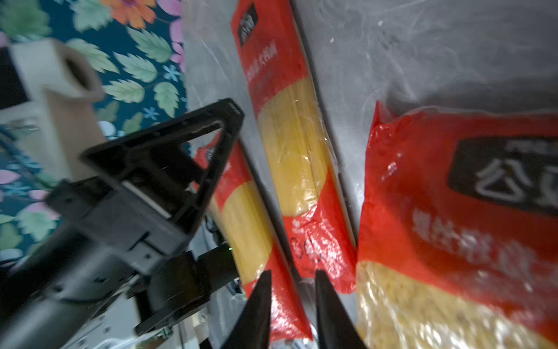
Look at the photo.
Question: Right or left: which way to slide the gripper toward the red pasta bag at (237, 207)?
Answer: Left.

Question: How far ahead of the fingertips is the red pasta bag at (237, 207), measured along the gripper's pointing direction? Round it.
Answer: 16 centimeters.

